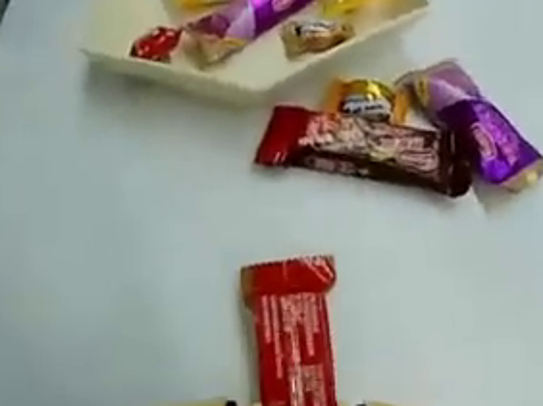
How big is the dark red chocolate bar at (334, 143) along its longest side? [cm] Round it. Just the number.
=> 10
